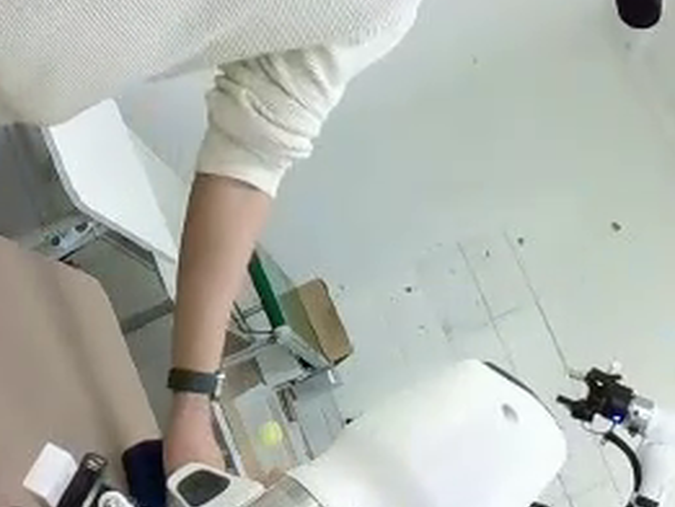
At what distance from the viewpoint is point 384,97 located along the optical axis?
154.41 inches

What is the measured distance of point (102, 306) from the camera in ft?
3.71

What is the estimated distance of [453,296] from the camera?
3705 mm

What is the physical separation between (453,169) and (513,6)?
2.637ft

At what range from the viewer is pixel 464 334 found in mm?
3666

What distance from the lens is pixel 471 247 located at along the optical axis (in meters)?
3.74

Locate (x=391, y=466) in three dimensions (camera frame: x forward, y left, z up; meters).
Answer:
(0.427, -0.027, -0.098)

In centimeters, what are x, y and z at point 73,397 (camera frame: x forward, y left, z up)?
(91.6, 26.6, -14.5)

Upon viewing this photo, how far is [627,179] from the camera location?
147.22 inches

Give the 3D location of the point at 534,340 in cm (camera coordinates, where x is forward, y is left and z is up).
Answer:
(363.1, -77.7, -32.5)

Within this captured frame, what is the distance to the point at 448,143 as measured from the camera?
3.85 meters

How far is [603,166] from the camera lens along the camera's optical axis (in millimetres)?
3762

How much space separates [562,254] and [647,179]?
49.2 centimetres

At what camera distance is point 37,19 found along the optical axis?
0.77 metres
